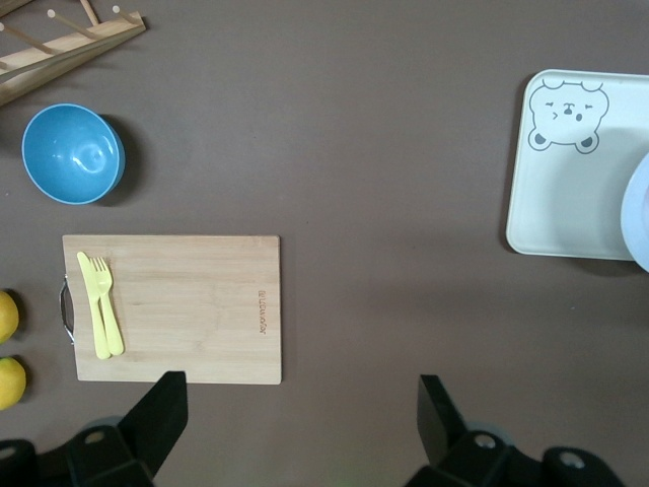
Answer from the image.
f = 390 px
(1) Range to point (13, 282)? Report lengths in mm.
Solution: 616 millimeters
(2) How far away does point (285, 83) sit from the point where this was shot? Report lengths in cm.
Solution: 57 centimeters
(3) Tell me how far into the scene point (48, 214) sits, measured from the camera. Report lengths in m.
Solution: 0.60 meters
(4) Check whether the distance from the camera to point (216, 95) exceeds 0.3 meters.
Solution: yep
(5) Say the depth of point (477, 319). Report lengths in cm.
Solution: 62 centimeters
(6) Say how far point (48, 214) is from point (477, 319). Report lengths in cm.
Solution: 69 centimeters
